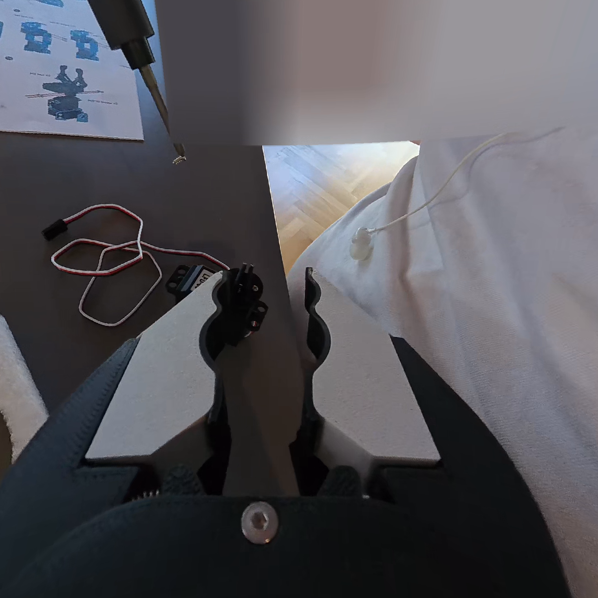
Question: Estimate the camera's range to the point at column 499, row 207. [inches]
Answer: 6.5

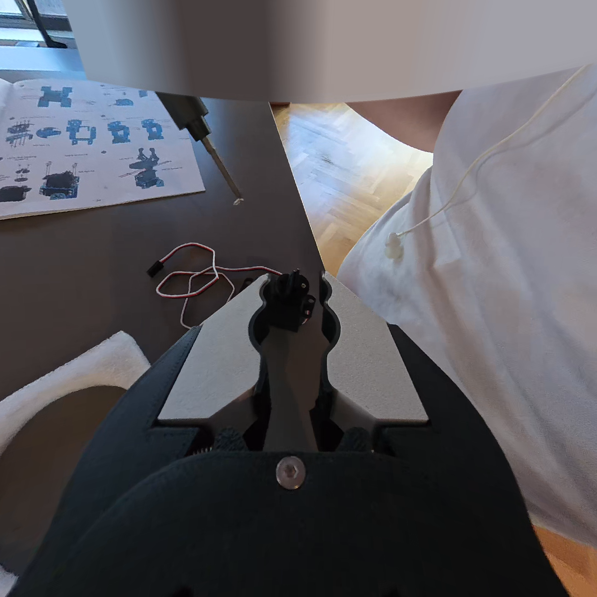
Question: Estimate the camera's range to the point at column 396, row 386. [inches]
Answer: 2.8

